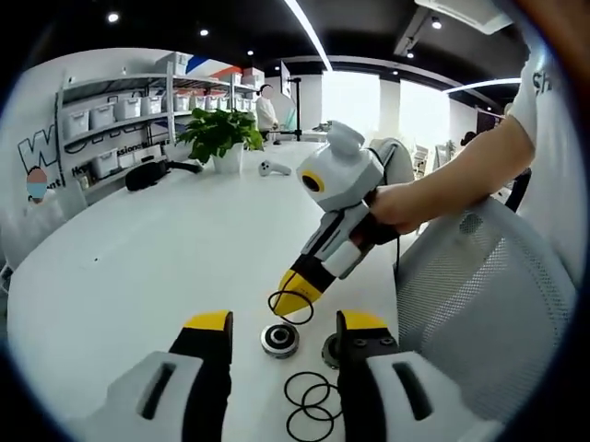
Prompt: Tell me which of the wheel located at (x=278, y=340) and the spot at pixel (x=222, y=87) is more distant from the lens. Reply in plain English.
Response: Of the wheel located at (x=278, y=340) and the spot at pixel (x=222, y=87), the one with the larger depth is the spot at pixel (x=222, y=87).

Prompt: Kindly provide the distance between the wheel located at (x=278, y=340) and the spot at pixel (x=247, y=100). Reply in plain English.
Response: Measured in 3D, the distance from the wheel located at (x=278, y=340) to the spot at pixel (x=247, y=100) is 443.2cm.

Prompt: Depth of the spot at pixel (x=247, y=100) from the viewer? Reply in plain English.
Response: The z-distance from the camera to the spot at pixel (x=247, y=100) is 350.6cm.

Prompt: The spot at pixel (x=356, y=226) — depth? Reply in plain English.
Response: The z-distance from the camera to the spot at pixel (x=356, y=226) is 16.6cm.

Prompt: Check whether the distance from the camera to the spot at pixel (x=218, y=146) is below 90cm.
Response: yes

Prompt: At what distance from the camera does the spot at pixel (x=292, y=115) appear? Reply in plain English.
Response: Relative to the camera, the spot at pixel (x=292, y=115) sits at a depth of 210.1cm.

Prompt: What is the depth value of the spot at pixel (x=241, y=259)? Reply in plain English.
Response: Measured from the camera, the spot at pixel (x=241, y=259) is 31.8cm away.

